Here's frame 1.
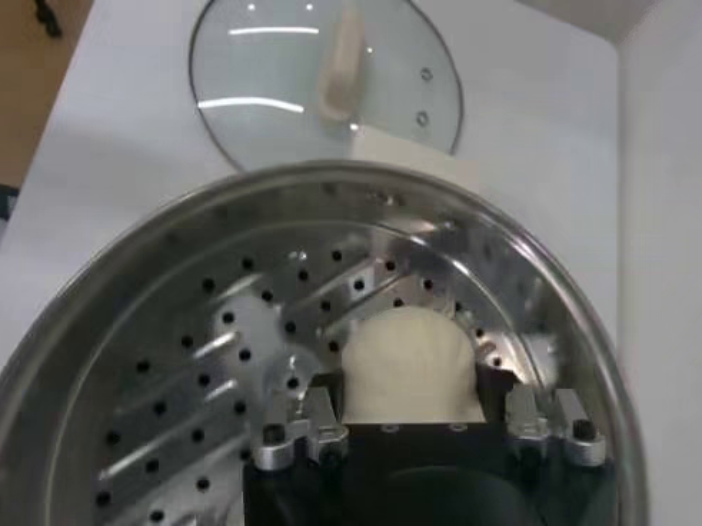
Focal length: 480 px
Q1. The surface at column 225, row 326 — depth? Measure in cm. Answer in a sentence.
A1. The surface at column 225, row 326 sits about 26.4 centimeters away.

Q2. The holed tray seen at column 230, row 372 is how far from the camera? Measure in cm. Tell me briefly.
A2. 25.9 centimeters from the camera.

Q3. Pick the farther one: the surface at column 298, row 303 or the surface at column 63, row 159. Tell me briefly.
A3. Looks like the surface at column 63, row 159.

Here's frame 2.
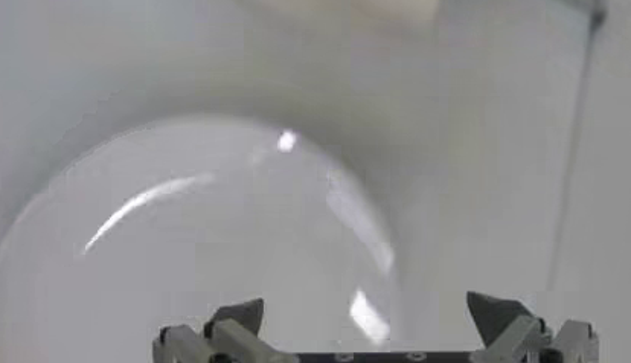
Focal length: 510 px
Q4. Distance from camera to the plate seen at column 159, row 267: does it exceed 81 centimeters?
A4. nope

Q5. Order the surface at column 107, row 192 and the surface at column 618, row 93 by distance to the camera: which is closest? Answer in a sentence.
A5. The surface at column 107, row 192 is closer.

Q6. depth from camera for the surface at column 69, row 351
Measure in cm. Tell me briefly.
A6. Around 37.8 centimeters.

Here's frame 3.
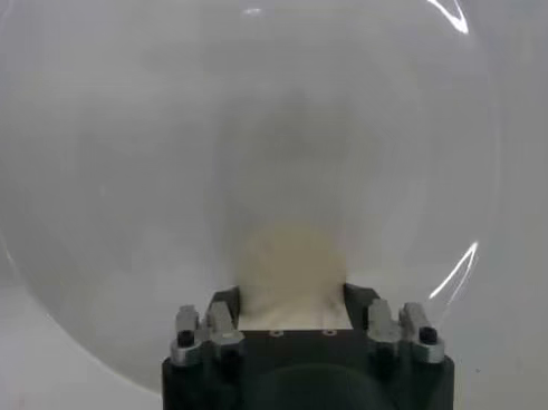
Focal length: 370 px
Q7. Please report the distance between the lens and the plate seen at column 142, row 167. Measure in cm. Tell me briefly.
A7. Somewhere near 22.2 centimeters.

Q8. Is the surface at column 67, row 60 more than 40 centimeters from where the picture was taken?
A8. nope

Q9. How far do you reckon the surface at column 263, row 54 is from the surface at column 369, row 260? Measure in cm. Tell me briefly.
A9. About 15.6 centimeters, straight-line.

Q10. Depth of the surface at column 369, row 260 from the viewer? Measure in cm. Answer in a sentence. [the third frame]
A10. The camera is 26.0 centimeters from the surface at column 369, row 260.

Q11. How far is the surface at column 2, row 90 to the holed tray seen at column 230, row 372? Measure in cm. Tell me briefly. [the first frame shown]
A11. Around 116.9 centimeters, point to point.

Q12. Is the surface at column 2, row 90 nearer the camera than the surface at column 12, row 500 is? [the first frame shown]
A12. nope

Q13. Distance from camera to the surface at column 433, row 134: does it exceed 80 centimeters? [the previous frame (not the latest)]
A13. nope

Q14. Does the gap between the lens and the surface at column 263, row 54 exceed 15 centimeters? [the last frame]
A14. yep

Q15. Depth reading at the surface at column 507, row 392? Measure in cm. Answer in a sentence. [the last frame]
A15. The depth is 29.8 centimeters.

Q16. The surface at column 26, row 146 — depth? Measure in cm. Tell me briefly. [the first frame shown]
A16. Depth: 107.7 centimeters.

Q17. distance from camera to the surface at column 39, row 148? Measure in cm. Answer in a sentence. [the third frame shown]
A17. It's 20.7 centimeters away.

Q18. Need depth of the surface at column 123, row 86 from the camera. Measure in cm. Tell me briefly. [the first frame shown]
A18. About 45.0 centimeters from the camera.

